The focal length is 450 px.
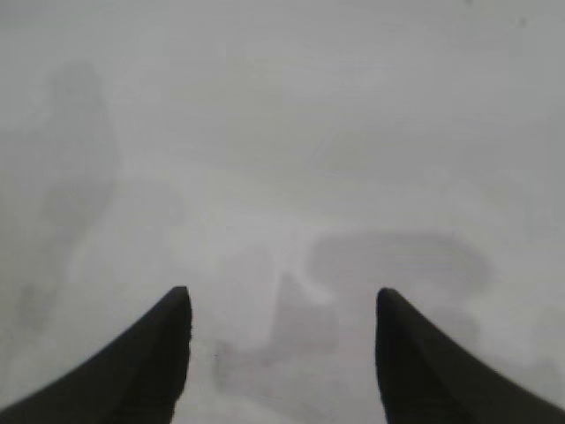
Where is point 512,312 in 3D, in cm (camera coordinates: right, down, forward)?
(11.4, 5.5, 22.9)

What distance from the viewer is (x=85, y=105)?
0.30 m

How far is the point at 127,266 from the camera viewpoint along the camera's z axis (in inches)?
10.47

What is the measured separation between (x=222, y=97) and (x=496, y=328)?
0.21 m

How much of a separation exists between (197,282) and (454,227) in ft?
0.47

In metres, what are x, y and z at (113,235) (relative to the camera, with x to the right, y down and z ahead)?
(-0.103, 0.020, 0.273)

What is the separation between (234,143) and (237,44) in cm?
7.2

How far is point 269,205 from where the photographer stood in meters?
0.27

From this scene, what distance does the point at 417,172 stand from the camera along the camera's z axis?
25.6cm

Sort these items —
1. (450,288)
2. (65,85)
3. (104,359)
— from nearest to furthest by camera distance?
(104,359) → (450,288) → (65,85)

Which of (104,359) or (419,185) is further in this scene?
(419,185)

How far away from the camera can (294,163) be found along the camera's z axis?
27.2 centimetres

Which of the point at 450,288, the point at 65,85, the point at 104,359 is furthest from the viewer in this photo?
the point at 65,85

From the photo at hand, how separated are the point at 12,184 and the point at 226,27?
0.572 feet

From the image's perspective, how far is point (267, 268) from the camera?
0.828 feet

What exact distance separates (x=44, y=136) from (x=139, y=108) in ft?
0.22

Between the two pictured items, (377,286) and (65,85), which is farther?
(65,85)

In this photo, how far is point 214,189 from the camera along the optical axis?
274 millimetres

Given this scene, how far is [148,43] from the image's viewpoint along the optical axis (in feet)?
1.03

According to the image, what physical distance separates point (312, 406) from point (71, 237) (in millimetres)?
173

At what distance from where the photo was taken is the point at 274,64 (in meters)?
0.29

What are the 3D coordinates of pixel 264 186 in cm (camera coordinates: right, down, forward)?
(-1.2, -0.9, 27.0)

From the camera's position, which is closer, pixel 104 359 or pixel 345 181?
pixel 104 359
